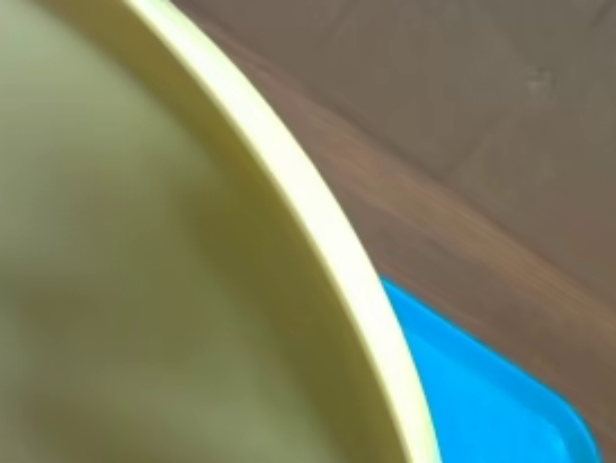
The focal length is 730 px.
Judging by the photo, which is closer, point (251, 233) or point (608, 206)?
point (251, 233)

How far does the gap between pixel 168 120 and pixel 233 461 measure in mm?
51

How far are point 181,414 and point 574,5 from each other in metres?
0.484

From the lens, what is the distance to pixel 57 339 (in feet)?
0.418

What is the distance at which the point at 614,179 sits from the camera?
0.582m

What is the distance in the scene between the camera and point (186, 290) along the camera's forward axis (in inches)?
4.44

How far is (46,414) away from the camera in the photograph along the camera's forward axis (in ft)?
0.433

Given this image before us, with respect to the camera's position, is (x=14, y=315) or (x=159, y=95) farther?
(x=14, y=315)

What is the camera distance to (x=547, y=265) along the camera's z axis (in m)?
0.639

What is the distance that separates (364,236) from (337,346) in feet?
1.417

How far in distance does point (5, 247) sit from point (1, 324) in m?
0.014

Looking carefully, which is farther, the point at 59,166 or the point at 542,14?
the point at 542,14

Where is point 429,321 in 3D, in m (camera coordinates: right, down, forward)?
(0.082, 0.061, 0.485)

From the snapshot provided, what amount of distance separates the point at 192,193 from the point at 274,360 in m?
0.026

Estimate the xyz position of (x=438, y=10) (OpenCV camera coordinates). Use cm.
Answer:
(9.7, -16.2, 53.9)

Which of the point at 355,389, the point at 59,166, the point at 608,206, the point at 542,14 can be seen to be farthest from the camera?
the point at 608,206

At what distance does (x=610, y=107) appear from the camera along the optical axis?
546mm

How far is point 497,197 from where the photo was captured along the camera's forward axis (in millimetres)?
620

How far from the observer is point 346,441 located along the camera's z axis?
0.335 feet

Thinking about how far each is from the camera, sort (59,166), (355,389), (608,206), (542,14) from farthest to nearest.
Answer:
(608,206) > (542,14) > (59,166) > (355,389)

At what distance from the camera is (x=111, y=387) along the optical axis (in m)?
0.124

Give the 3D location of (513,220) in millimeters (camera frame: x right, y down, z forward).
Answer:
(181, -11, 629)

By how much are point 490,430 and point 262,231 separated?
1.332ft
